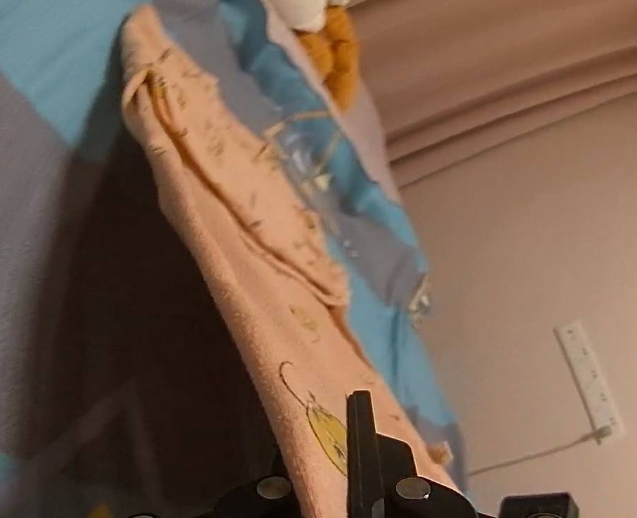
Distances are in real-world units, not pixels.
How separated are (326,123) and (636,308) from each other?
117.1 cm

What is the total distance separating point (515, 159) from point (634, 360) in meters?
0.966

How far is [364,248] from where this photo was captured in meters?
0.807

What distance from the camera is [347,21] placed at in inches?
30.29

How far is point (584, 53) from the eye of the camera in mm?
1382

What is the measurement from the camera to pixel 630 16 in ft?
3.951

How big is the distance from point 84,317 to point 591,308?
1443 millimetres

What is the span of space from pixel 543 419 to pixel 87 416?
130.0 cm

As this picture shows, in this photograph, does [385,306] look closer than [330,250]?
No

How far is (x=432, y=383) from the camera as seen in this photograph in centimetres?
90.8

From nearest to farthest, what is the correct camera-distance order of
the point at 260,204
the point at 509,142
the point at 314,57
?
the point at 260,204 → the point at 314,57 → the point at 509,142

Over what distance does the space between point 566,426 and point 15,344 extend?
1.347 metres

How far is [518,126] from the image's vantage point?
164.2 centimetres

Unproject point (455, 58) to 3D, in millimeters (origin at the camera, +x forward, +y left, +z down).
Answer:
(1413, -488, -746)

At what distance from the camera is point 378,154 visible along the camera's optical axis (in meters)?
1.189

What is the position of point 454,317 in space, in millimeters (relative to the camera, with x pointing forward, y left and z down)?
(1439, -470, 200)

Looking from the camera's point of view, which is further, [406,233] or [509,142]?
[509,142]

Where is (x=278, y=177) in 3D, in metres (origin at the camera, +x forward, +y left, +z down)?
(0.525, 0.050, -0.100)

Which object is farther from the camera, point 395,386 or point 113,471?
point 395,386

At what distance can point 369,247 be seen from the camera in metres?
0.821

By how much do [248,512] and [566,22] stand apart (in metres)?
1.808

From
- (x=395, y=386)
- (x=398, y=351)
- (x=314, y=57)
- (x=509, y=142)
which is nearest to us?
(x=395, y=386)

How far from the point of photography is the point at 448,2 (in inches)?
48.52
